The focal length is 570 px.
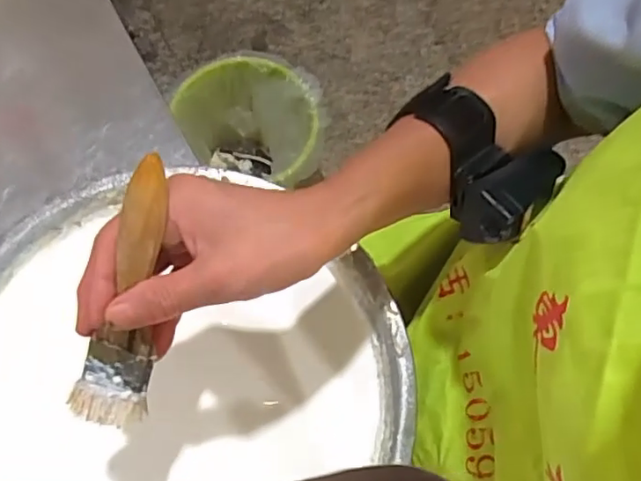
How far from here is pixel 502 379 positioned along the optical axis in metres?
0.338

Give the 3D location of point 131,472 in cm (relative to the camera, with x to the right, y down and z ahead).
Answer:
(-13.0, 16.0, 37.0)

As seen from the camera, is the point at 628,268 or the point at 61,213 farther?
the point at 61,213

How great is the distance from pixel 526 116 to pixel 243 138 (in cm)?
93.3

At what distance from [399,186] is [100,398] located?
0.628ft

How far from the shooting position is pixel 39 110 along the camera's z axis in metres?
0.536

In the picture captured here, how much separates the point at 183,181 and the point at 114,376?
107 mm

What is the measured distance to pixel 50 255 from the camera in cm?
41.6

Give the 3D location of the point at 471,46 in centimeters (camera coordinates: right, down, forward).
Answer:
(34.2, -44.2, 142.6)

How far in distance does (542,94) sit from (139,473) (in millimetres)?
349

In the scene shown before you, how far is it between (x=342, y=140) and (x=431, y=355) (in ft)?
3.200

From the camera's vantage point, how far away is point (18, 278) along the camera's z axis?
40.7 cm

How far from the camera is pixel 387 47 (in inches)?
56.12

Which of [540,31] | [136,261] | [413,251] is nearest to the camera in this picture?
[136,261]

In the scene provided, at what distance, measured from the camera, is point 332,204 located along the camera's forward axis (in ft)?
0.939

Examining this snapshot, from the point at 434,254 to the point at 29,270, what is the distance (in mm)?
316

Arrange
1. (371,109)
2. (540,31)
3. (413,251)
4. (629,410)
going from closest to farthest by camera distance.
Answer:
(629,410) → (540,31) → (413,251) → (371,109)

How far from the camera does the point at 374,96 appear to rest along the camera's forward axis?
136.4cm

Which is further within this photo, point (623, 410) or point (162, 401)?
point (162, 401)

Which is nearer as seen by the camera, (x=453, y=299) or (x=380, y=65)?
(x=453, y=299)

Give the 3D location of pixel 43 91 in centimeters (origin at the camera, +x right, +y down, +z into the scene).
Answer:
(-26.6, -14.1, 54.4)

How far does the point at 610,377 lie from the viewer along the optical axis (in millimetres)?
205

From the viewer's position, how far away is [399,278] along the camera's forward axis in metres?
0.482
